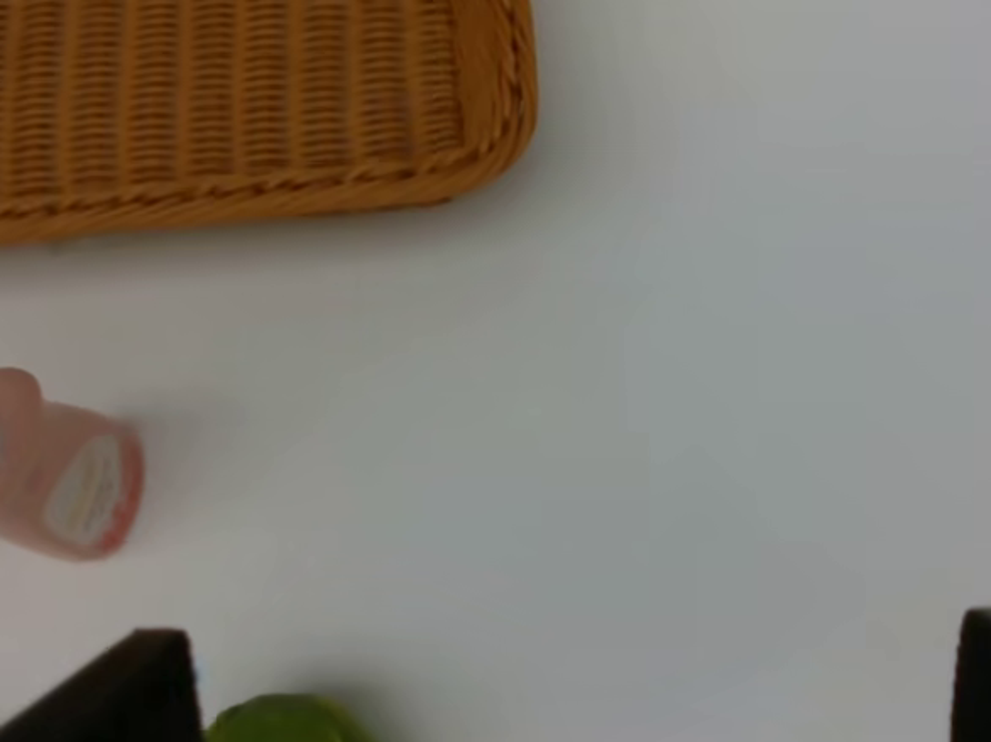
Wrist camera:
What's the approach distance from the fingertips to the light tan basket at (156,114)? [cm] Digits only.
35.8
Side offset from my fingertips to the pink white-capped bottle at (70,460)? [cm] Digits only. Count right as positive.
-16.2
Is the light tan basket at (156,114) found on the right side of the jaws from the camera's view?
Nope
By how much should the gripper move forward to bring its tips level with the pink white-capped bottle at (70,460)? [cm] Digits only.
21.7
